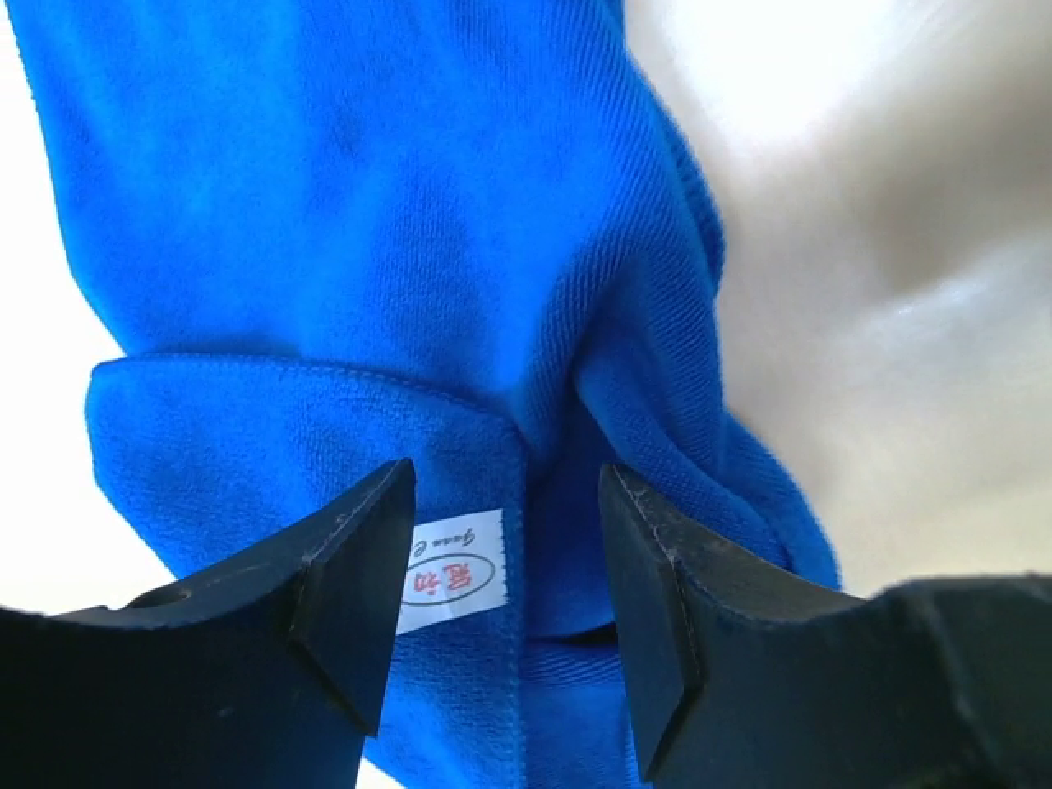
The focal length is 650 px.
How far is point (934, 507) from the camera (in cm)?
16.0
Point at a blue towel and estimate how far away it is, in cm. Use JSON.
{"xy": [329, 198], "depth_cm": 15.7}
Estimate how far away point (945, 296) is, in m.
0.14
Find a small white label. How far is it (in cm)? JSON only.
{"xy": [452, 579], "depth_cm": 14.5}
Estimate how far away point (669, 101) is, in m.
0.14
